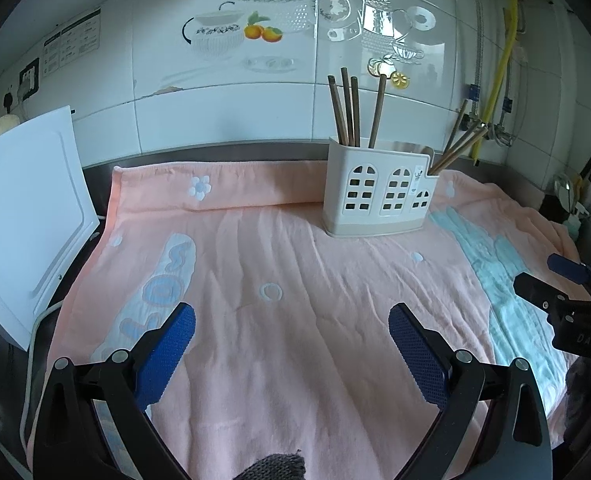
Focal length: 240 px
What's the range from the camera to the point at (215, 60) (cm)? 30.5 centimetres
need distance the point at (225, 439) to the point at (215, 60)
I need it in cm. 49.7 centimetres
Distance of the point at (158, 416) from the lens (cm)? 14.1 centimetres
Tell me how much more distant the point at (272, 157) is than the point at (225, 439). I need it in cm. 27.1 centimetres
